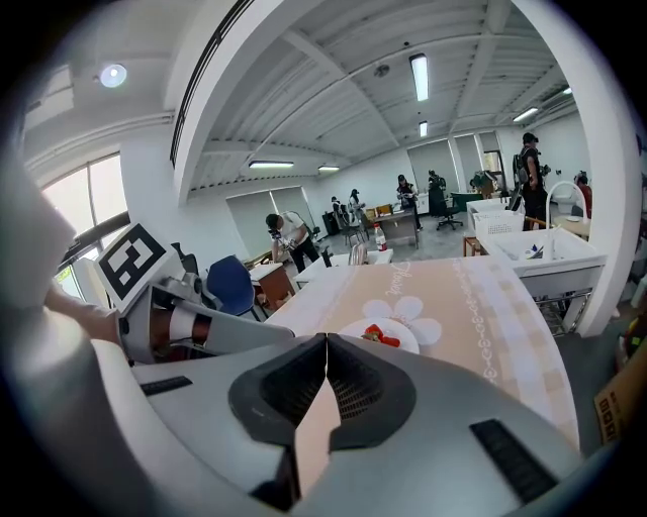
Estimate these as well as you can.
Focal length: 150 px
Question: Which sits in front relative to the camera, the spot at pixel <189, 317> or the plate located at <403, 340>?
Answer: the spot at pixel <189, 317>

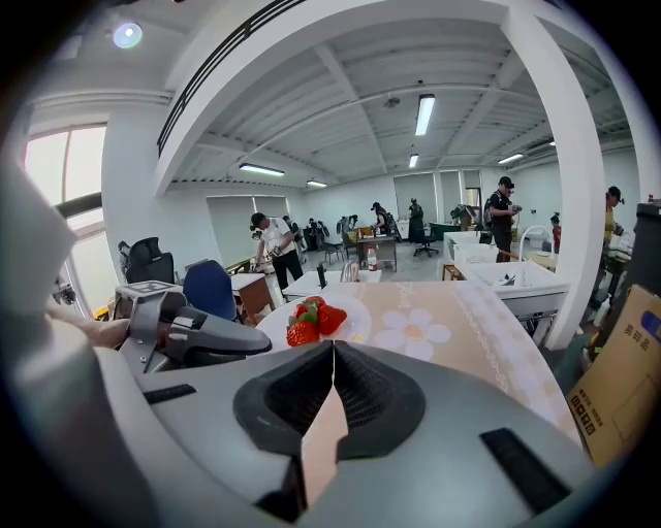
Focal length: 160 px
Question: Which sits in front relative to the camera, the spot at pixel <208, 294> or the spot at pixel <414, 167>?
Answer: the spot at pixel <208, 294>

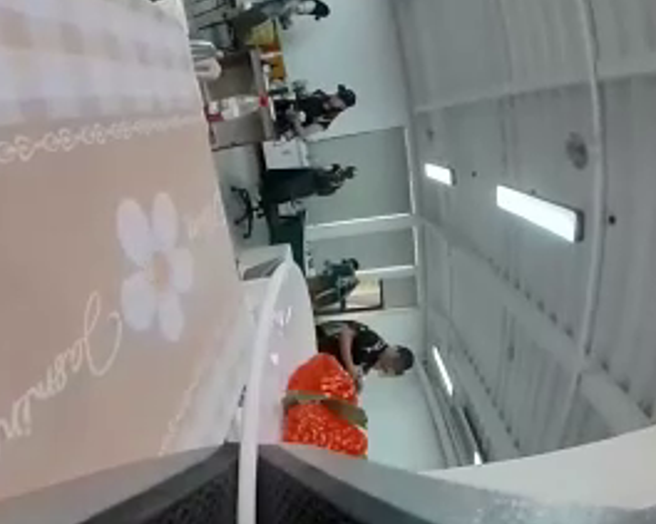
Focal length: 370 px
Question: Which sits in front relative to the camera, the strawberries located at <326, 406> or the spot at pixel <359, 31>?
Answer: the strawberries located at <326, 406>

